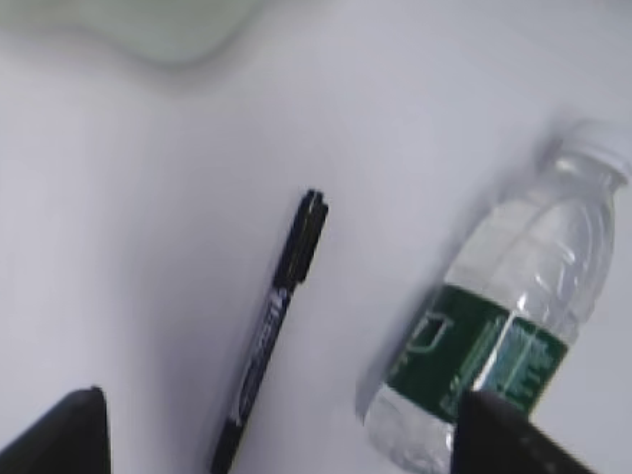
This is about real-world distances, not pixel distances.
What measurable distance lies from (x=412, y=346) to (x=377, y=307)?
0.03 metres

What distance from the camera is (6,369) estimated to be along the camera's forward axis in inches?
11.82

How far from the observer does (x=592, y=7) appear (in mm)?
350

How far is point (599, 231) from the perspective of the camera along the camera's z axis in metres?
0.31

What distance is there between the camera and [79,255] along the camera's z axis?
304 mm

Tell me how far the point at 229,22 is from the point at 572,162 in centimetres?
16.0

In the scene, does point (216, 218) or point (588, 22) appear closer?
point (216, 218)

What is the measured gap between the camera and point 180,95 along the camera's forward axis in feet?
1.01

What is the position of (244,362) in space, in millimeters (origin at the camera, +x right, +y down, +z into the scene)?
(-33, 58, 323)

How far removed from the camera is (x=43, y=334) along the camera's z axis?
0.994 feet

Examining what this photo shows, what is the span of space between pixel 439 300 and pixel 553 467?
221 mm

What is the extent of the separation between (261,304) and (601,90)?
0.631 feet

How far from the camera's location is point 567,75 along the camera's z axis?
1.148 ft

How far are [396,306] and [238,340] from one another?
0.252 feet

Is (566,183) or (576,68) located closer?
(566,183)

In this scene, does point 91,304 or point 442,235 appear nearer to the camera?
point 91,304

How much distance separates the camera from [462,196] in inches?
13.48

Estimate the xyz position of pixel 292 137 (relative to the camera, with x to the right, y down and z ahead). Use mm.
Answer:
(-11, -45, 322)

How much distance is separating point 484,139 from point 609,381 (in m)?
0.14

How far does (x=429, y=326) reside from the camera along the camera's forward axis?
0.31 m

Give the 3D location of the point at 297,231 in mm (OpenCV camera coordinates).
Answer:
(-8, -3, 318)
